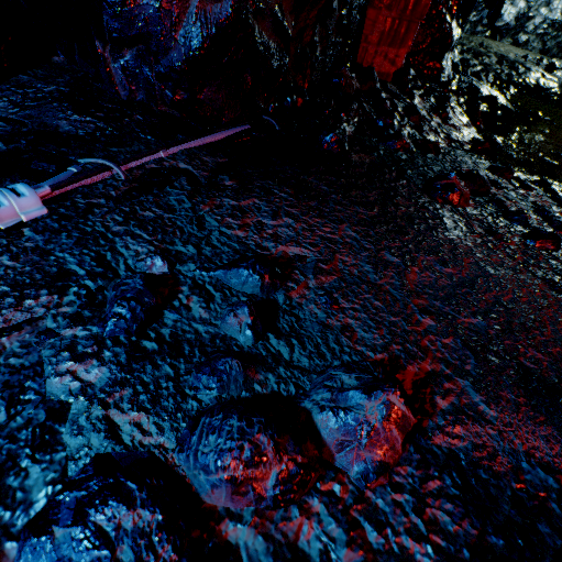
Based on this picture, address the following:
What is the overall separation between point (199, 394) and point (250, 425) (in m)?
0.22

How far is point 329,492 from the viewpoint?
0.91 meters

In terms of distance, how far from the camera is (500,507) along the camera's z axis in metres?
0.99

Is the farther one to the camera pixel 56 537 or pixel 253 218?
pixel 253 218

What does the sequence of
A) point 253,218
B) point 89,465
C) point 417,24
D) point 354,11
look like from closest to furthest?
1. point 89,465
2. point 253,218
3. point 354,11
4. point 417,24

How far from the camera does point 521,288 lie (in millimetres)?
1763

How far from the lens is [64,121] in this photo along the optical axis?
77.1 inches

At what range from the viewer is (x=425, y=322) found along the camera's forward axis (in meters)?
1.43

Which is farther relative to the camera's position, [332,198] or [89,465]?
[332,198]

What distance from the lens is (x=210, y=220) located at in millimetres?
1620

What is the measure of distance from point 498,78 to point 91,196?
8816mm

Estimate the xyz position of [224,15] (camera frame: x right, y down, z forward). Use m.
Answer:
(-0.32, -1.52, 1.92)

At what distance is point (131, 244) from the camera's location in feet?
4.50

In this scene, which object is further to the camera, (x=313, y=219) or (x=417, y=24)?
(x=417, y=24)

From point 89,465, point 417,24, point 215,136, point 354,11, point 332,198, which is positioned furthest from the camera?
point 417,24

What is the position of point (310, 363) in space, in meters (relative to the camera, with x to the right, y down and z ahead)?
(0.09, 0.26, 1.16)

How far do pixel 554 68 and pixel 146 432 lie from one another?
1057 cm

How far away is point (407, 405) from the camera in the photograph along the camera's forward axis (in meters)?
1.02

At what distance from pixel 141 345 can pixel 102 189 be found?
921 mm

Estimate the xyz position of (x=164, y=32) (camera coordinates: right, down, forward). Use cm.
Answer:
(-67, -142, 190)

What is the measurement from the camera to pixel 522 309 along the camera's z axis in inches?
64.4

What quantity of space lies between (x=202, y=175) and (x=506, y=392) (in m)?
1.66

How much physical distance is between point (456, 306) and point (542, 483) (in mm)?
672
